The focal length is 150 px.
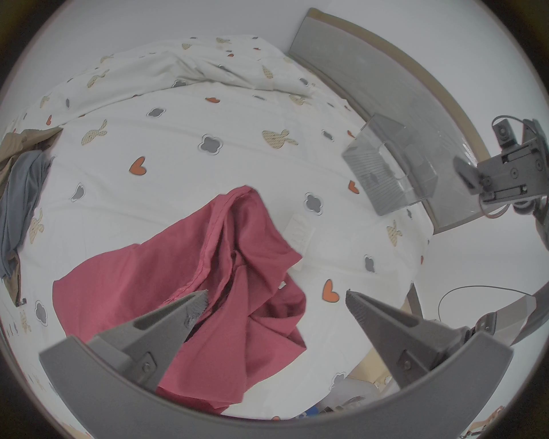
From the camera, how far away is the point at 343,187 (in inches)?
13.31

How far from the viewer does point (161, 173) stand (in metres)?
0.208

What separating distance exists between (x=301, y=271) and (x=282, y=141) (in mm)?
282

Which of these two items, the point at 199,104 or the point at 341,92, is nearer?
the point at 199,104

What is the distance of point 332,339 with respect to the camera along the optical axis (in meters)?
0.207

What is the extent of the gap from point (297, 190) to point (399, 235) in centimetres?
35.9

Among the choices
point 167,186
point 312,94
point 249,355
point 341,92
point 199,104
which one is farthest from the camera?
point 341,92

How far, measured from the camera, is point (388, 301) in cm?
27.5

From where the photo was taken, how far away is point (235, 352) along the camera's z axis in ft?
0.412

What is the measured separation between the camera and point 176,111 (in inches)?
10.19

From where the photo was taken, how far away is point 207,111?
284 millimetres

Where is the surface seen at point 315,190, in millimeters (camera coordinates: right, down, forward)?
(85, -64, 302)

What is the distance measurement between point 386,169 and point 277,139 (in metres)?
0.272

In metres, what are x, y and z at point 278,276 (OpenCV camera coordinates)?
(0.004, 0.064, 0.162)

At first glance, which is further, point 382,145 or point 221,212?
point 382,145

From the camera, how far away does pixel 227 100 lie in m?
0.317

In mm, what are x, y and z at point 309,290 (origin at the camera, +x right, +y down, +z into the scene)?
(57, 115, 227)

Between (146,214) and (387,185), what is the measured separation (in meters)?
0.495

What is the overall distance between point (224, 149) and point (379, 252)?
0.414 m

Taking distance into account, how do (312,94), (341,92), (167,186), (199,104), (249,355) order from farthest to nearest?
(341,92) → (312,94) → (199,104) → (167,186) → (249,355)

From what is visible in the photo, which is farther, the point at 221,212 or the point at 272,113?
the point at 272,113

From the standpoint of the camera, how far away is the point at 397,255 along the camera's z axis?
0.334m

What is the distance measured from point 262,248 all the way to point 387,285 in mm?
332
